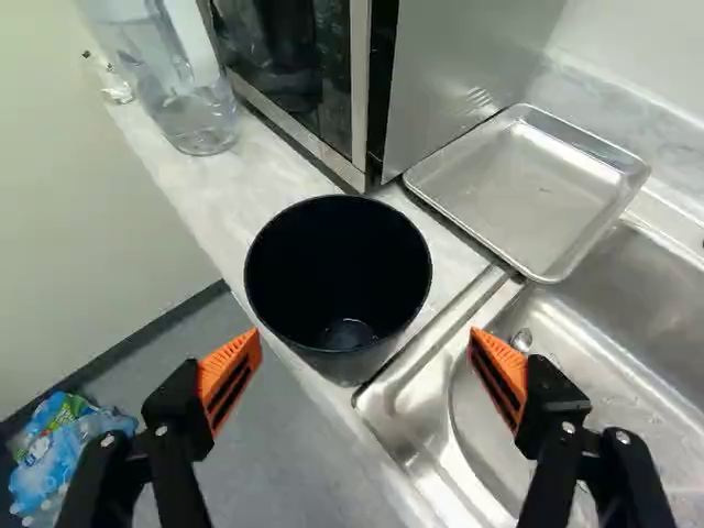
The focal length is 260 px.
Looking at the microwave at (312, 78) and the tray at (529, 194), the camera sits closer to the microwave.
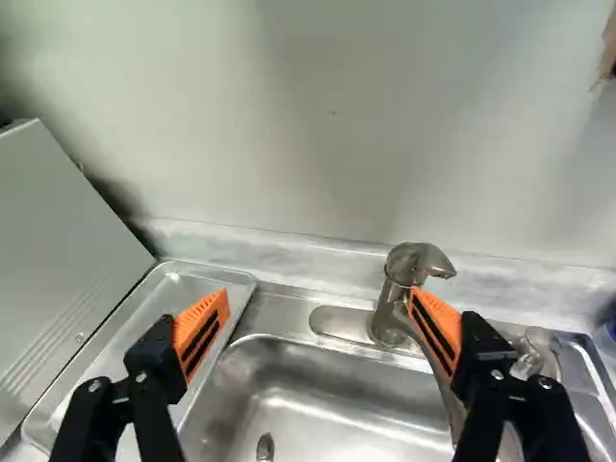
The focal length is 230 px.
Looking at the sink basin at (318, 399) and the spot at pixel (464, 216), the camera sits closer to the spot at pixel (464, 216).
